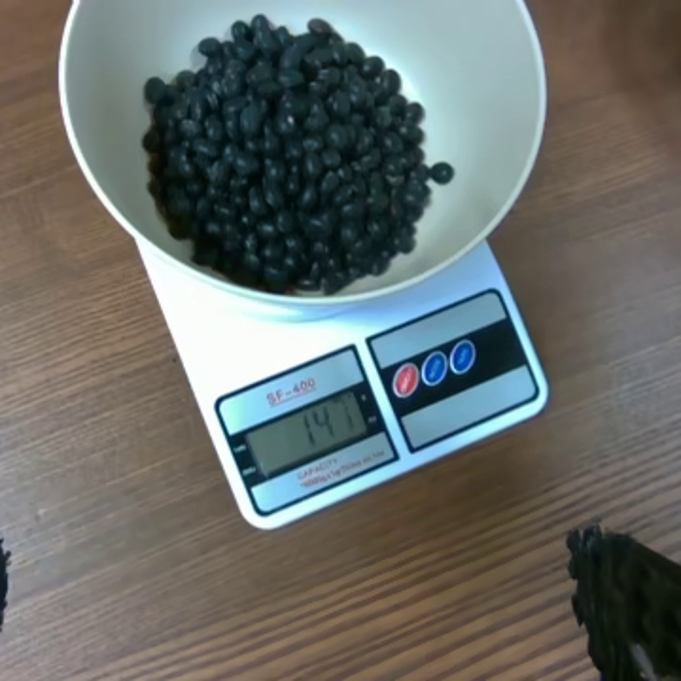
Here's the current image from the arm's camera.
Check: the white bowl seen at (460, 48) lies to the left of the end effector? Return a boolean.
False
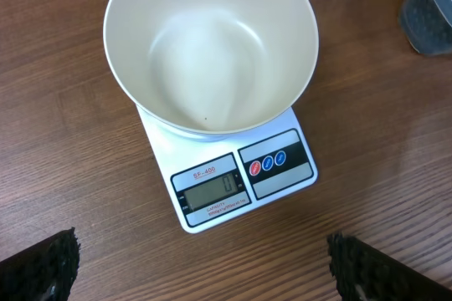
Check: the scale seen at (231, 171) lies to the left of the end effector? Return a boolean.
False
